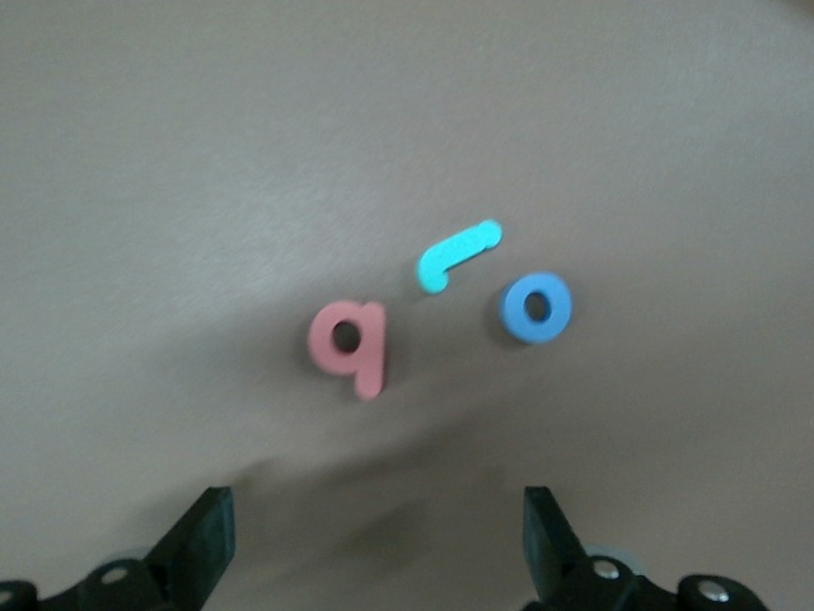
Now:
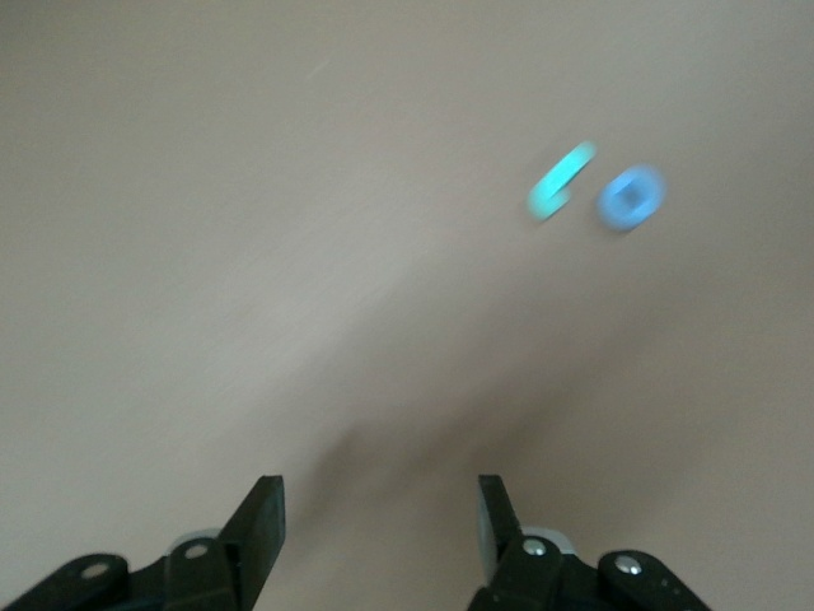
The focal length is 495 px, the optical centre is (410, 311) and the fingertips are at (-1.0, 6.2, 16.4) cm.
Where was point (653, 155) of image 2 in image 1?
[565, 263]
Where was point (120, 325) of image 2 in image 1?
out of view
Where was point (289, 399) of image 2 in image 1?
out of view
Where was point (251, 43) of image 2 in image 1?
out of view
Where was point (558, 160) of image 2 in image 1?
[452, 233]
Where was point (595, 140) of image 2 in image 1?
[501, 223]
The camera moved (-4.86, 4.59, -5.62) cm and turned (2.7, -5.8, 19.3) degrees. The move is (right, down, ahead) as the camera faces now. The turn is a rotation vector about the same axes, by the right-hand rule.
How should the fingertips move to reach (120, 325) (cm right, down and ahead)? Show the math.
In image 1: out of view, so can't triangulate
Depth ≈ 22.1 cm
Right of the camera ≈ -13.1 cm
Down from the camera ≈ 0.6 cm
From the fingertips = (right, down, depth) − fingertips = (-13.1, 0.6, 22.1) − (-1.0, 6.2, 16.4) = (-12.1, -5.6, 5.7) cm
If I closed now, would that point be between the fingertips? no
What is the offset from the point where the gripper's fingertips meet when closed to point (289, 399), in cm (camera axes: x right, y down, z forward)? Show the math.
In image 1: out of view, so can't triangulate
Depth ≈ 22.5 cm
Right of the camera = (x − centre x) × depth ÷ focal length = (289 − 410) × 22.5 ÷ 495 = -5.5 cm
Down from the camera = (y − centre y) × depth ÷ focal length = (399 − 311) × 22.5 ÷ 495 = 4.0 cm
From the fingertips = (right, down, depth) − fingertips = (-5.5, 4.0, 22.5) − (-1.0, 6.2, 16.4) = (-4.5, -2.2, 6.1) cm
If I closed now, would that point be between the fingertips? no
